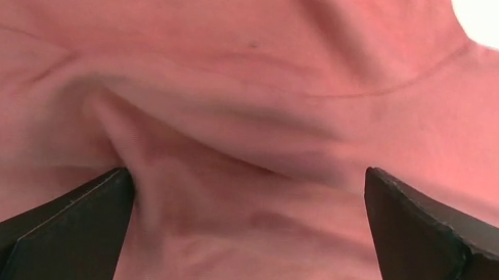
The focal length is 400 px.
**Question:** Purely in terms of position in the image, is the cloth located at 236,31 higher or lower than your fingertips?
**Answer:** In the image, the cloth located at 236,31 appears higher than the fingertips.

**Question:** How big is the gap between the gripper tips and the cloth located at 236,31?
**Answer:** I estimate 2 in.

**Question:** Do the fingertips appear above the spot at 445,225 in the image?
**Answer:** Yes.

